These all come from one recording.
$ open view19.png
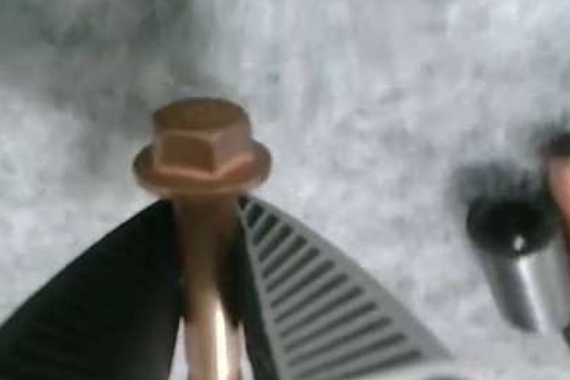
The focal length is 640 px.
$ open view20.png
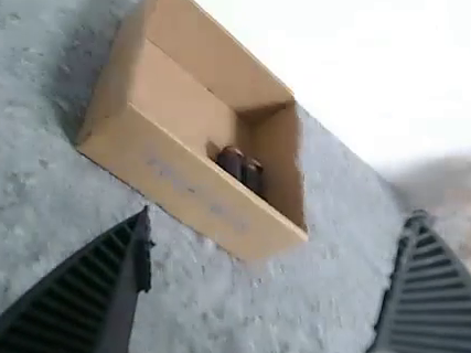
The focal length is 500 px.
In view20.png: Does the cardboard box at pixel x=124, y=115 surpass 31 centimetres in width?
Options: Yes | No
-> No
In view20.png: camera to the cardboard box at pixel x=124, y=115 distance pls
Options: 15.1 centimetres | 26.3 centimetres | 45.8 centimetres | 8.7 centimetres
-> 26.3 centimetres
